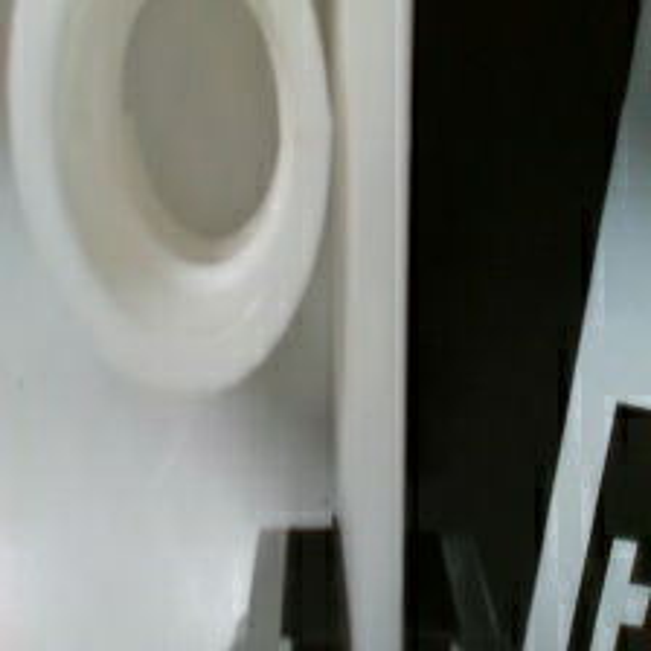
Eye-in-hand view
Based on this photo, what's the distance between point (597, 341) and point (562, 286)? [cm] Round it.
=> It's about 1 cm.
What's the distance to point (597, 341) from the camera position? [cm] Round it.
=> Roughly 10 cm from the viewpoint.
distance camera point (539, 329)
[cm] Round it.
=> Roughly 10 cm.
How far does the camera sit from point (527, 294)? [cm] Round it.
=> About 10 cm.
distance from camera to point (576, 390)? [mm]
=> 103 mm, roughly.
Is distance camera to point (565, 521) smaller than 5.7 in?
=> Yes.
